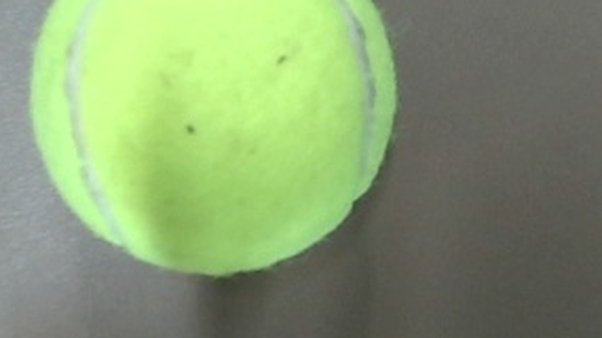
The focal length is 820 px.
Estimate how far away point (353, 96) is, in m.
0.138
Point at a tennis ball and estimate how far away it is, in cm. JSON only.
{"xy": [212, 64], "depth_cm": 12.9}
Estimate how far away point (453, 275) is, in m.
0.184
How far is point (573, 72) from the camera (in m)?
0.181
